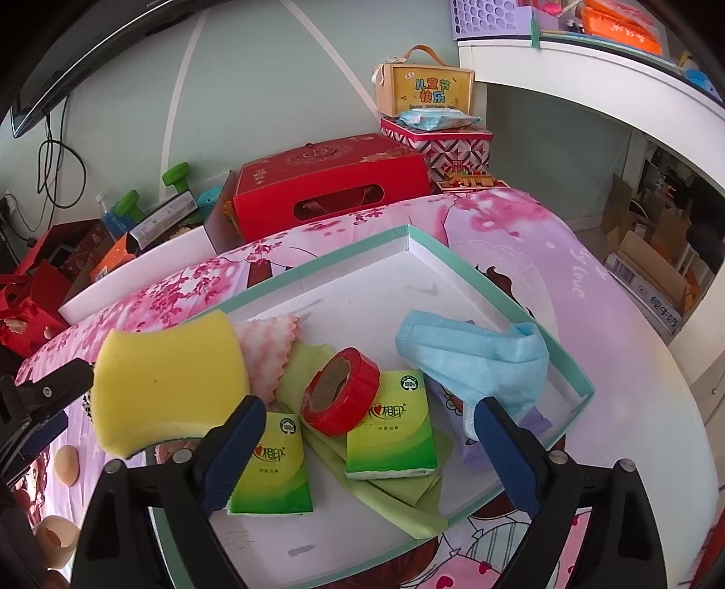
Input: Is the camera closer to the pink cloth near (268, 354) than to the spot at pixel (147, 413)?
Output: Nope.
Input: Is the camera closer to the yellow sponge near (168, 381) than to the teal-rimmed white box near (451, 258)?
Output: Yep.
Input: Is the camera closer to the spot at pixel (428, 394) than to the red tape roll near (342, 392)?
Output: Nope.
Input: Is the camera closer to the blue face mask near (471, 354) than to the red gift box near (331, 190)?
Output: Yep.
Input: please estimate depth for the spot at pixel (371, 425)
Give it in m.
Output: 0.143
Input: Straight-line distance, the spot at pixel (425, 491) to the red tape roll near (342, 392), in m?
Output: 0.074
